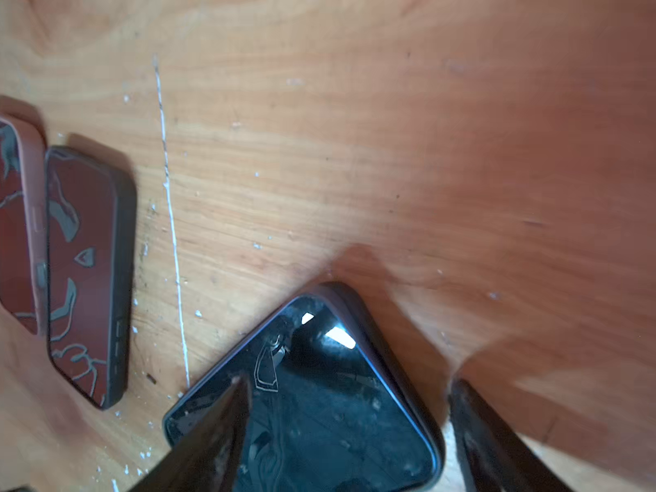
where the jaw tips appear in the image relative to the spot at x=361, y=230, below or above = below
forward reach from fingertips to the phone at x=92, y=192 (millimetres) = 87
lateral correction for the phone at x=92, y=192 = left
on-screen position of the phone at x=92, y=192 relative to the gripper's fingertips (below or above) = above
